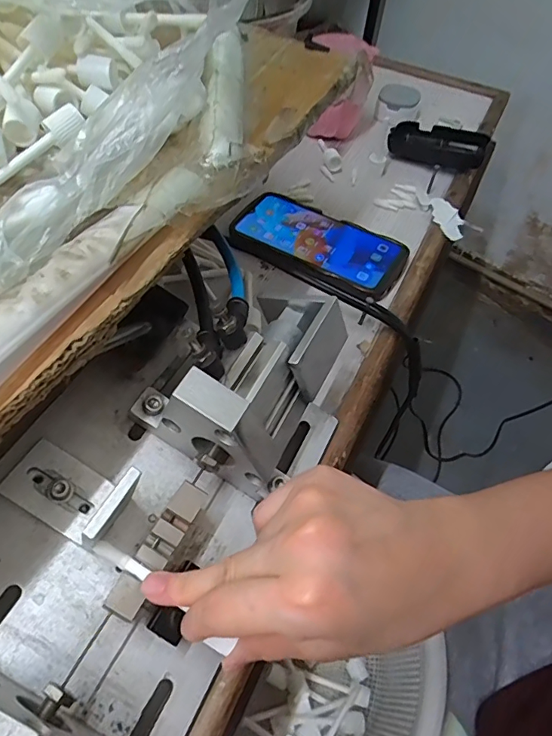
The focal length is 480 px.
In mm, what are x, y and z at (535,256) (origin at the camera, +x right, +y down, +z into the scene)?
(715, -309, 1332)

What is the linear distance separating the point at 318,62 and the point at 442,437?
3.397ft

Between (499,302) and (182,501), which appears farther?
(499,302)

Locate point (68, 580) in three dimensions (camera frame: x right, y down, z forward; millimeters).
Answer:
(-108, 110, 251)

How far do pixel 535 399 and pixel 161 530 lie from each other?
51.50 inches

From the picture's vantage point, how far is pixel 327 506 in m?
0.20

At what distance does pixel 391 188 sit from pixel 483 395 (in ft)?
3.04

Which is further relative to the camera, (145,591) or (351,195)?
(351,195)

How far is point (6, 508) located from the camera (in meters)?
0.26

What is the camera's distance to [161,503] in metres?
0.28

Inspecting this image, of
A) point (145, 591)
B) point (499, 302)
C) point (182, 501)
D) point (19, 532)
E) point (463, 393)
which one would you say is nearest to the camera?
point (145, 591)

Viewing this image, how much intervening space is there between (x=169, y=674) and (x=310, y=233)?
379 mm

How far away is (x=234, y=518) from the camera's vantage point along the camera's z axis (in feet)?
0.97

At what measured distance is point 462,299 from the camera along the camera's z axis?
147.1 cm

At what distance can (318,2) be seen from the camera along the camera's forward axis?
1.25m

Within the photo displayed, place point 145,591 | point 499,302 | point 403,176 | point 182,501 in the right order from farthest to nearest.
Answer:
1. point 499,302
2. point 403,176
3. point 182,501
4. point 145,591

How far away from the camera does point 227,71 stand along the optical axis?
1.077ft

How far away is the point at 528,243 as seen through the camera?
1.33 metres

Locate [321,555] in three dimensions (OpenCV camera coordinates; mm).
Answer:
(17, 69, 179)

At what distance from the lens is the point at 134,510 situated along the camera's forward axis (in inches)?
10.89

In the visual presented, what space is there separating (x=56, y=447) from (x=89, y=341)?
0.08m

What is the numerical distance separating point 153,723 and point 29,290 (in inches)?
8.51

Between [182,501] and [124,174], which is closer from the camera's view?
[124,174]
